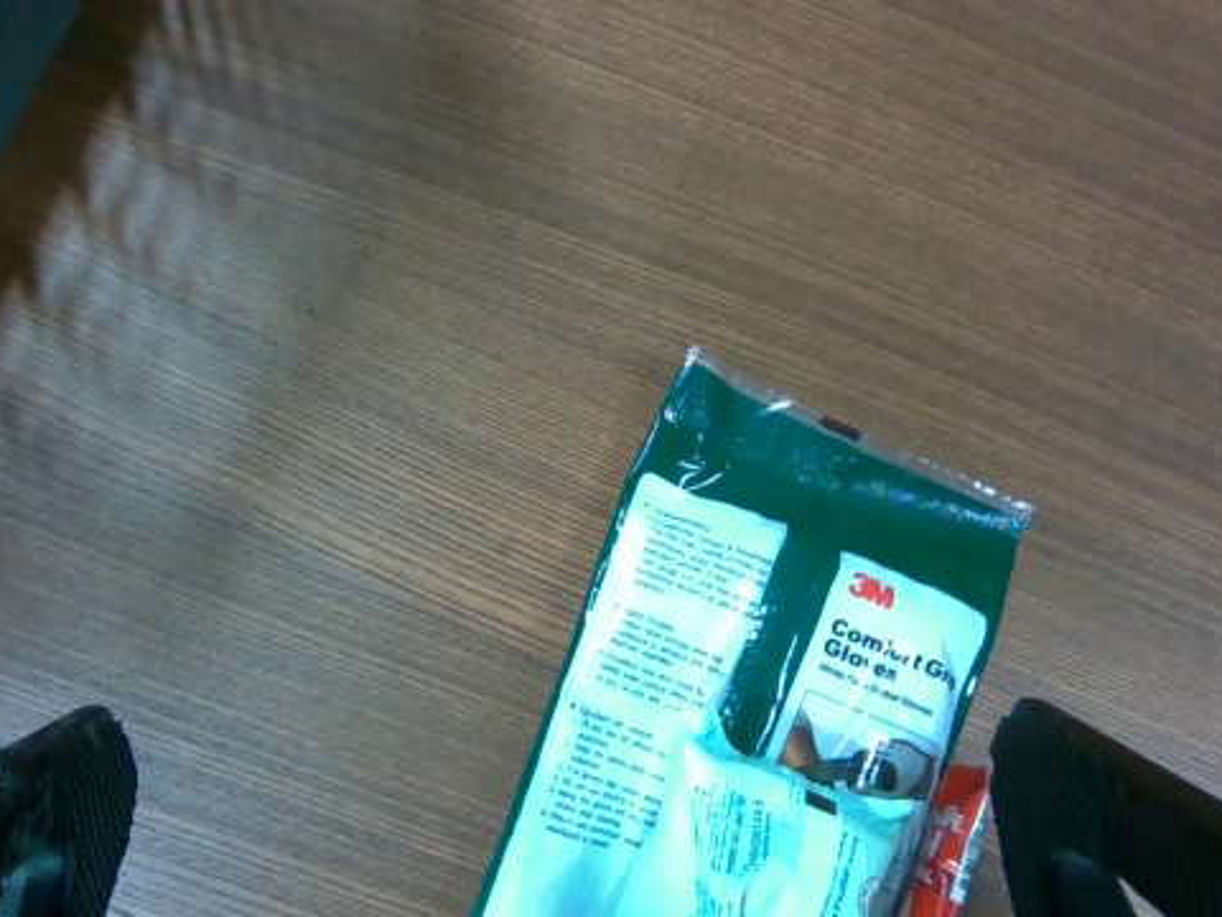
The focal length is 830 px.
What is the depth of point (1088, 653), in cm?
29.0
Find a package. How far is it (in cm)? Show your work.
Pixel: (770, 714)
Edges: (579, 628), (949, 758)
Size in the image = sqrt((949 - 579)^2 + (758 - 628)^2) = 392 px
True size: about 12.8 cm
Distance = focal length * true size / size in the image = 830 * 12.8 / 392 = 27.1 cm
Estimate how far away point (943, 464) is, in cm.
29.7
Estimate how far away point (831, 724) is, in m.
0.265
